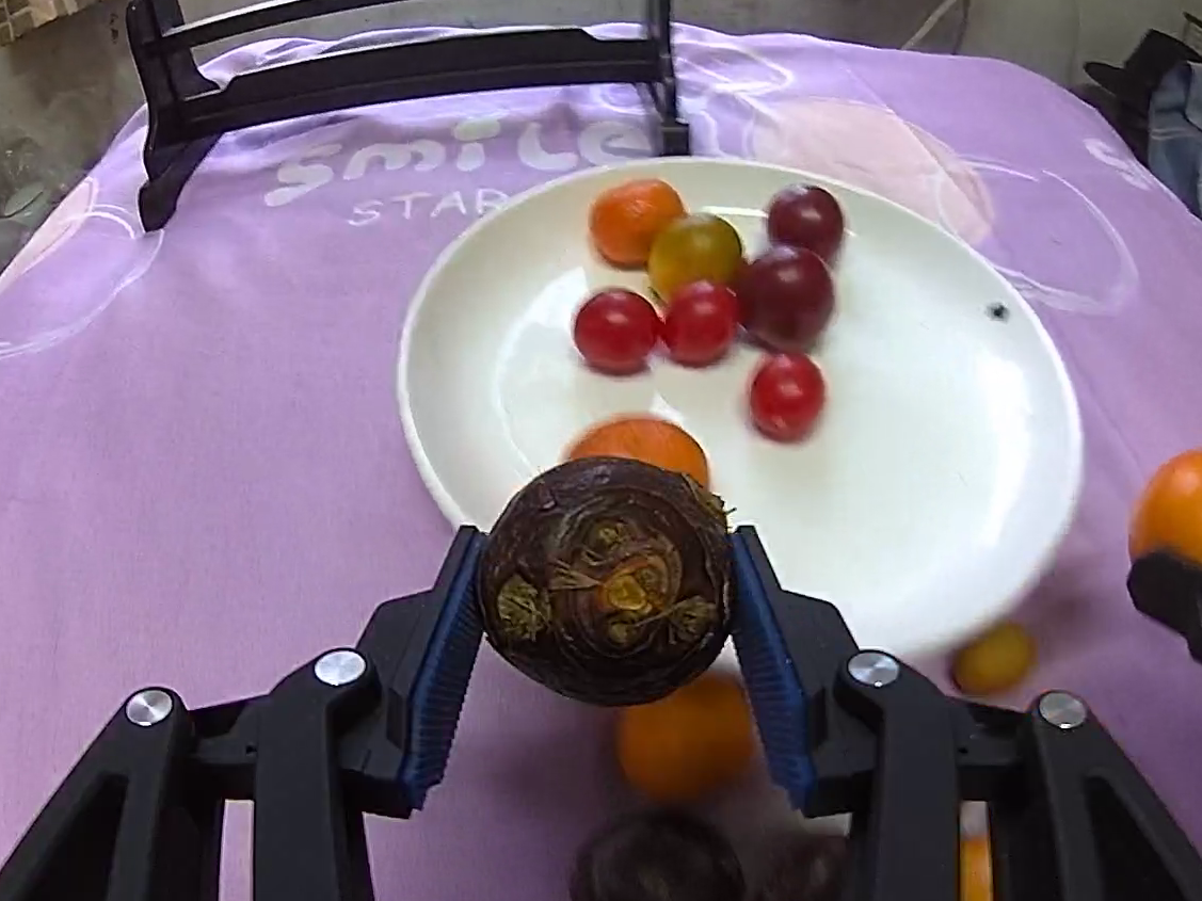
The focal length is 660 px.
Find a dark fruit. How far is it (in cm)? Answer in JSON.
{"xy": [604, 574], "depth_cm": 9.8}
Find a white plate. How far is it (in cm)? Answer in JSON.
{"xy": [930, 492], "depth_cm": 21.3}
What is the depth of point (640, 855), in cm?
12.9
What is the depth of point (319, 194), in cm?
34.2
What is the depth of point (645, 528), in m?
0.10
